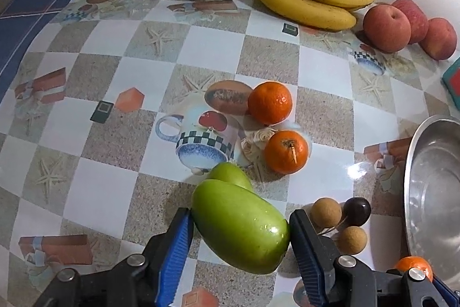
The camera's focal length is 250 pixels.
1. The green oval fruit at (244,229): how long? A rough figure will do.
0.05 m
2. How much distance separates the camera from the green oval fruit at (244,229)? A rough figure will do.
0.10 m
